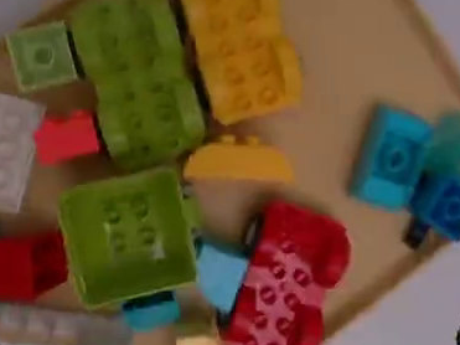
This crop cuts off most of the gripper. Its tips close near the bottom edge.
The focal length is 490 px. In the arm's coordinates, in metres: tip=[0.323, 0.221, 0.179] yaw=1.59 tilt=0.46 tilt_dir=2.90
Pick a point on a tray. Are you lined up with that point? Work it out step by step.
Tray: at (365, 19)
Where the gripper would land: (189, 218)
Offset right in the picture ≈ 0.116 m
Offset up in the picture ≈ 0.121 m
Picture right, in the arm's axes = (cos(yaw), sin(yaw)) = (cos(1.59), sin(1.59)) = (-0.019, 1.000)
Picture up, in the arm's axes = (-sin(yaw), cos(yaw)) = (-1.000, -0.019)
Move = offset right × picture right + offset up × picture up = 0.116 × (-0.019, 1.000) + 0.121 × (-1.000, -0.019) = (-0.123, 0.114) m
Target = tip + move = (0.323, 0.221) + (-0.123, 0.114) = (0.200, 0.335) m
Length of the move = √((-0.123)² + 0.114²) = 0.168 m
Lined up (within 0.02 m)? 0.168 ≥ 0.02, so no
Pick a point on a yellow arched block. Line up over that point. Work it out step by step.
Yellow arched block: at (239, 163)
Where the gripper would land: (189, 218)
Offset right in the picture ≈ 0.030 m
Offset up in the picture ≈ 0.029 m
Picture right, in the arm's axes = (cos(yaw), sin(yaw)) = (cos(1.59), sin(1.59)) = (-0.019, 1.000)
Picture up, in the arm's axes = (-sin(yaw), cos(yaw)) = (-1.000, -0.019)
Move = offset right × picture right + offset up × picture up = 0.030 × (-0.019, 1.000) + 0.029 × (-1.000, -0.019) = (-0.030, 0.029) m
Target = tip + move = (0.323, 0.221) + (-0.030, 0.029) = (0.293, 0.250) m
Length of the move = √((-0.030)² + 0.029²) = 0.042 m
Lined up before moving (within 0.02 m)? 0.042 ≥ 0.02, so no
